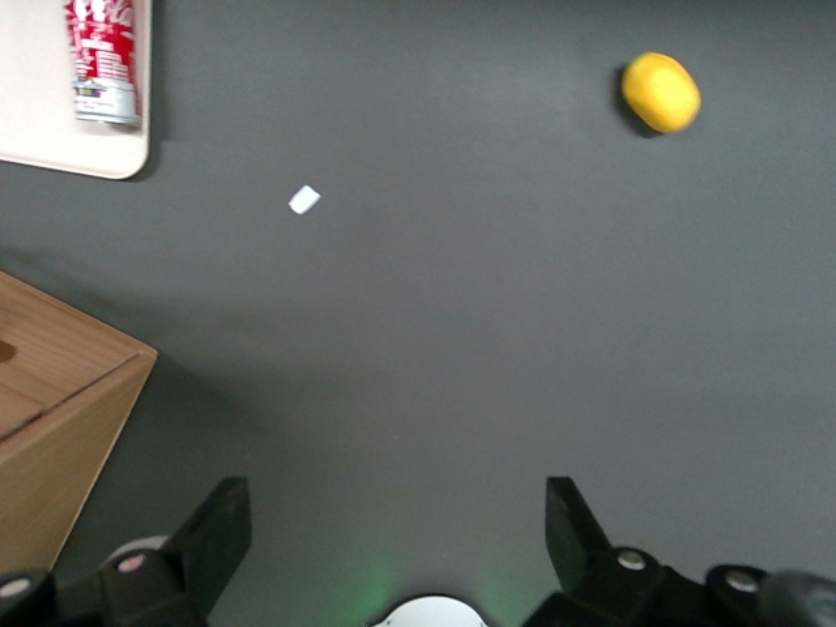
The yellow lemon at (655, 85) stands 0.040 metres high.
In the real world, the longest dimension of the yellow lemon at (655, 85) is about 0.083 metres.
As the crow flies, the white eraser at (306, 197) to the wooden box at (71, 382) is 0.280 metres.
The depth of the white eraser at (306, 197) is 0.526 metres.
